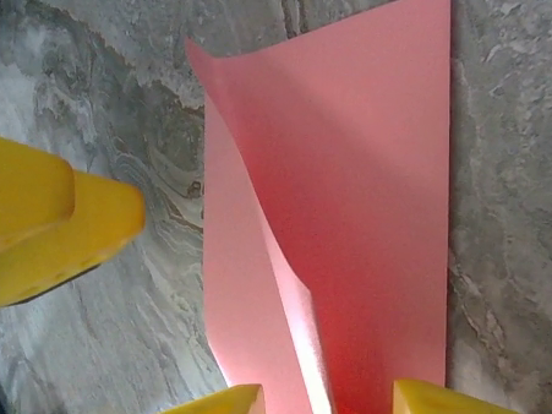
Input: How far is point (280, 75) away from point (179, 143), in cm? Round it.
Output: Best guess: 6 cm.
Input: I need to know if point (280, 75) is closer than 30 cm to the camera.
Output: yes
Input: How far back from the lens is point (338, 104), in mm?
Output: I'd say 126 mm.
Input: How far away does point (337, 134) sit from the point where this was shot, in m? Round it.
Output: Its depth is about 0.13 m.
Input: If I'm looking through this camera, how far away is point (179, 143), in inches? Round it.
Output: 7 in, roughly.
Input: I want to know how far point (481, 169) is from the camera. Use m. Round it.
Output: The camera is 0.10 m from point (481, 169).
